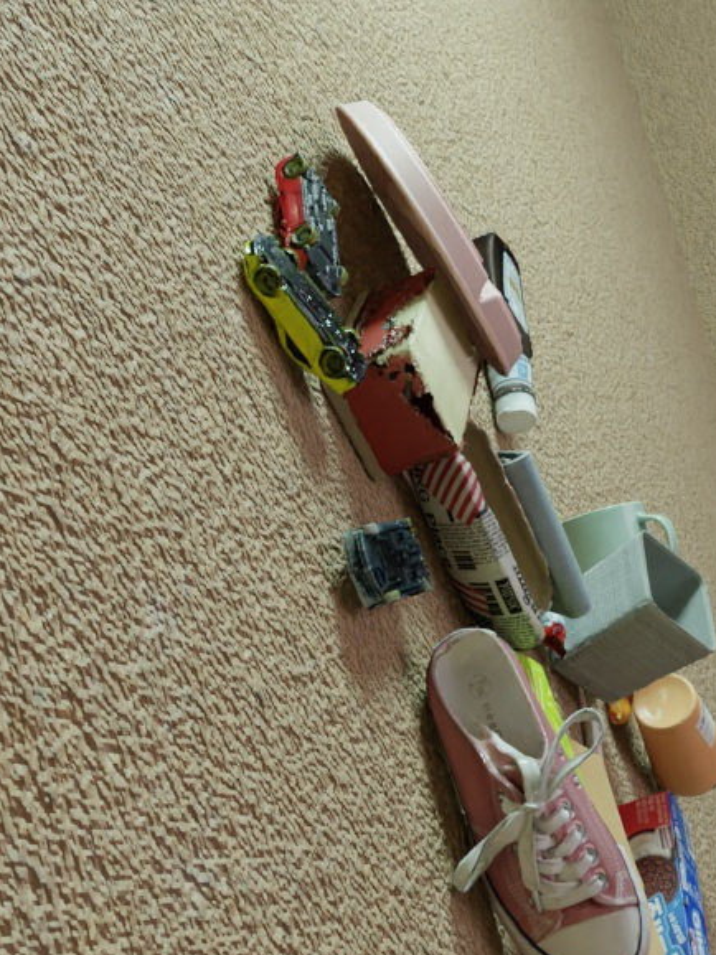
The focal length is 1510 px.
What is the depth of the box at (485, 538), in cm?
105.6
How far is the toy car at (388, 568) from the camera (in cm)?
90.1
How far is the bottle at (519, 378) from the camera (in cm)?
136.5
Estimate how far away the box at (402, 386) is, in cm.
101.9
